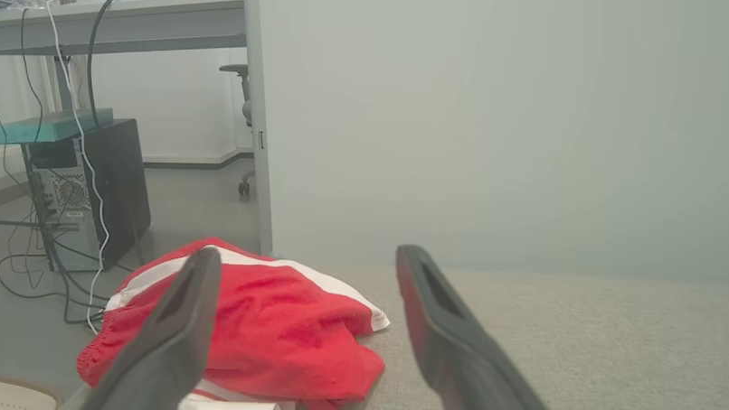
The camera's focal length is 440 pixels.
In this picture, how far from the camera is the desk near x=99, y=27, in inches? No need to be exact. 35 in
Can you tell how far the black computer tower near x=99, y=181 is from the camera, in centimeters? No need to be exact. 132 cm
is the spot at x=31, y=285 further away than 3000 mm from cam no
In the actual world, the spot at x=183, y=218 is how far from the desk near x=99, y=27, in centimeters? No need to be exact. 121 cm
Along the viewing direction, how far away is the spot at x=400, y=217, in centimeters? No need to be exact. 87 cm
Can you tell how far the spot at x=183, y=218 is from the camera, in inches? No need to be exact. 78 in
